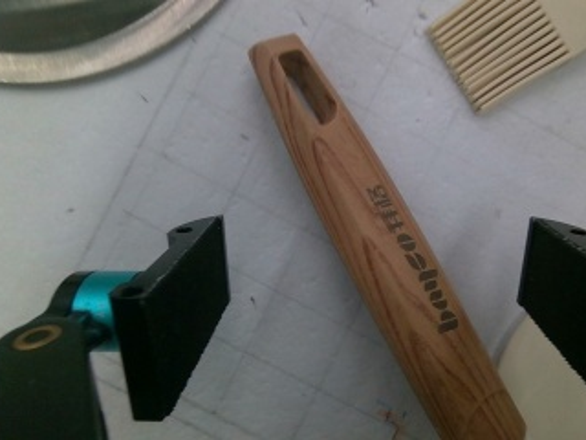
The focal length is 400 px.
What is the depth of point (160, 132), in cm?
11.6
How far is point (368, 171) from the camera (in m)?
0.100
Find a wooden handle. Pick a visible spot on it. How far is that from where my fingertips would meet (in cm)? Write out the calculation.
Where the fingertips would meet: at (369, 245), depth ≈ 11.4 cm
Wooden handle: at (392, 264), depth ≈ 9.6 cm
Forward = object depth - fingertip depth = 9.6 - 11.4 = -1.8 cm
Right of the fingertips ≈ 0.4 cm
Down from the fingertips ≈ 0.3 cm
Distance = sqrt(forward^2 + right^2 + down^2) = sqrt((-1.8)^2 + 0.4^2 + 0.3^2) = 1.9 cm
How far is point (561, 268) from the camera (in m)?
0.080
